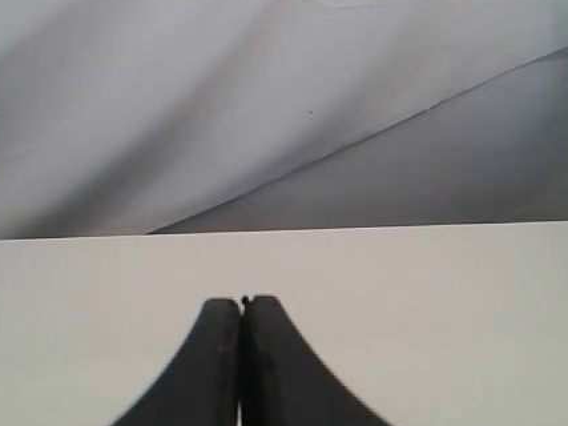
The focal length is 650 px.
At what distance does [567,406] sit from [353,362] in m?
0.143

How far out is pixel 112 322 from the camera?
54.0cm

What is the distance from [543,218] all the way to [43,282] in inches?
30.92

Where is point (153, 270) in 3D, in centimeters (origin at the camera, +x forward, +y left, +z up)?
(62.3, 12.5, -5.6)

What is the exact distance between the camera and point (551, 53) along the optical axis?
0.953 meters

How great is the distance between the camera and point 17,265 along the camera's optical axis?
0.629m

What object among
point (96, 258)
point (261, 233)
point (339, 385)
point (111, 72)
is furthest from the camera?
point (111, 72)

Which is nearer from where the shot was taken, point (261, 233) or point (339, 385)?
point (339, 385)

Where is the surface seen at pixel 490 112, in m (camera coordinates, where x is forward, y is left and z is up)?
(0.976, -0.298, 0.146)

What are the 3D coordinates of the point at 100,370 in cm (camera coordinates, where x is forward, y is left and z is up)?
(48.2, 13.6, -11.7)

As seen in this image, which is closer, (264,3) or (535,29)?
(264,3)

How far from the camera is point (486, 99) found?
0.967 m

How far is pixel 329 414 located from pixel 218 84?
33.26 inches

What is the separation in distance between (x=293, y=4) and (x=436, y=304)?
0.477 m

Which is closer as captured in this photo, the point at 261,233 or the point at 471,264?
the point at 471,264

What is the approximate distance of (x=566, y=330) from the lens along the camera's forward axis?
54.7 centimetres

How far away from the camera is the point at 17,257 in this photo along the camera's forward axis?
643mm

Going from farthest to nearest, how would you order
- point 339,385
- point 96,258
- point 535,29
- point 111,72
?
point 535,29
point 111,72
point 96,258
point 339,385

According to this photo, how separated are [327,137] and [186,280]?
41.2 cm

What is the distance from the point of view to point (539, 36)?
0.939 m

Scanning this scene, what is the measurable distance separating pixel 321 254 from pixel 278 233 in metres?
0.065

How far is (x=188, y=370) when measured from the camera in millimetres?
88

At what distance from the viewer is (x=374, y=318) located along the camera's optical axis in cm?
55.6
